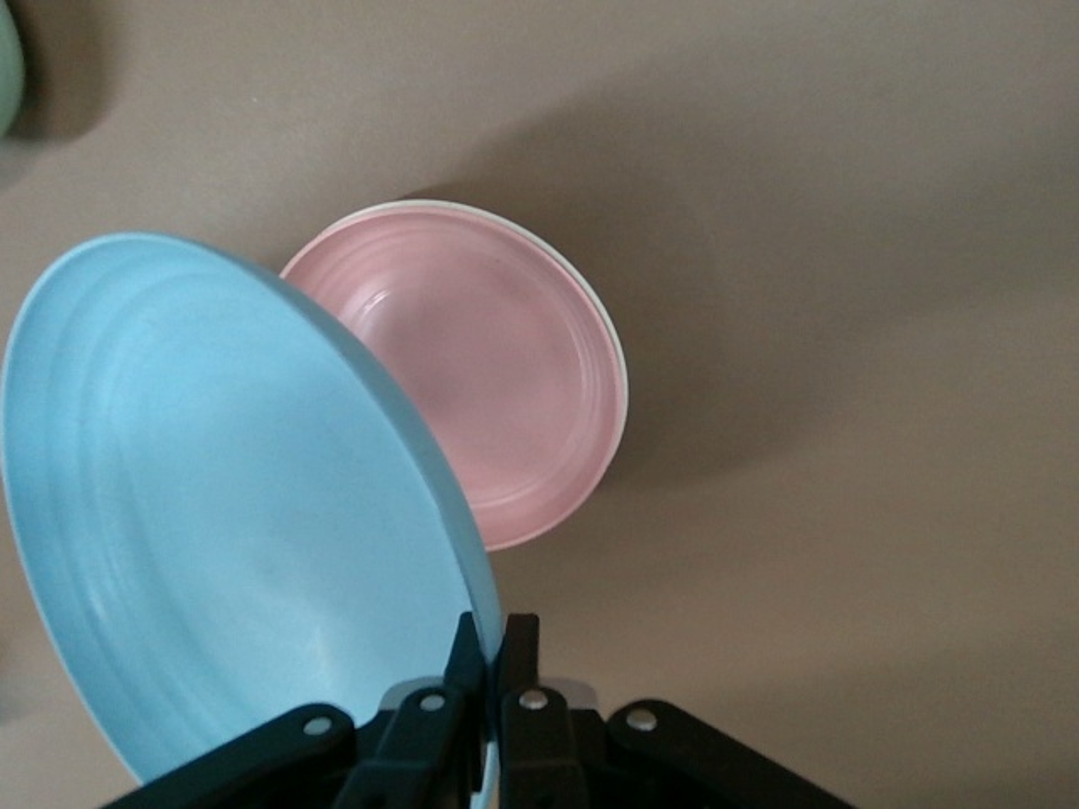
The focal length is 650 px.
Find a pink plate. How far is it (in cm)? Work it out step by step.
Position in the image: (489, 388)
Edges: (379, 205), (592, 488)
Span in the image = √((592 - 379)² + (488 - 205)²) = 354 px
True span ≈ 17.7 cm
Depth = focal length · true span / span in the image = 650 · 17.7 / 354 = 32.5 cm
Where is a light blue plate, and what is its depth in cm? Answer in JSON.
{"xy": [221, 506], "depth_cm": 19.6}
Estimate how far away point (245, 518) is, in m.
0.193
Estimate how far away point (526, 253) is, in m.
0.309
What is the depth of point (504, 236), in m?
0.306
